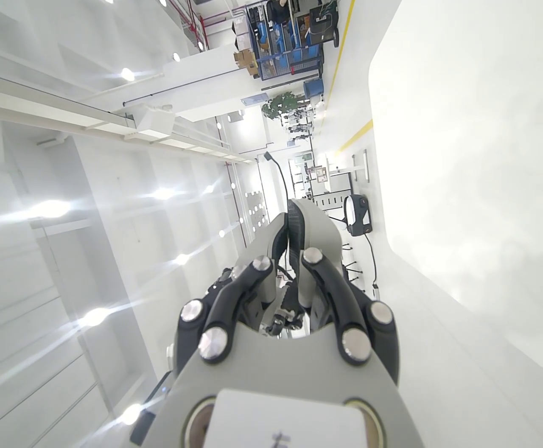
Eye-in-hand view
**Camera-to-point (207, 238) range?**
6.35 meters

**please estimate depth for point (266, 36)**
4.18 meters

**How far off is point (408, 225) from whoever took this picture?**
0.48 meters

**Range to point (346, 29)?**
2.78 meters

